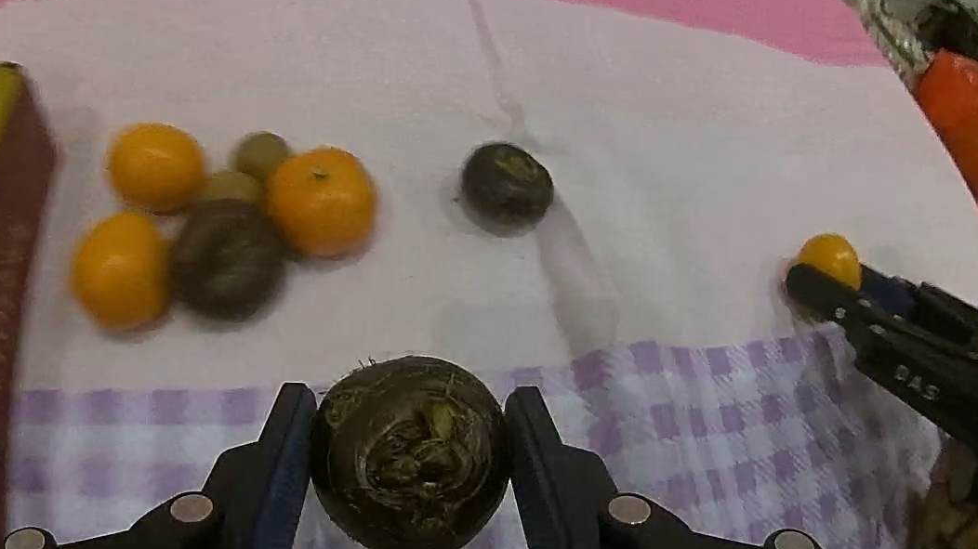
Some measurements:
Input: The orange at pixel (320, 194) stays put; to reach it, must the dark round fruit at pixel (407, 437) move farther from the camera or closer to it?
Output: Farther.
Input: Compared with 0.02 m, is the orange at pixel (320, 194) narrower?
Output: No.
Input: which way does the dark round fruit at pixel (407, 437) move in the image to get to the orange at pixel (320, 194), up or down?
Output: Up.
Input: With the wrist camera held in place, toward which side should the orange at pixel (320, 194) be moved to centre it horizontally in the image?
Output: Right.
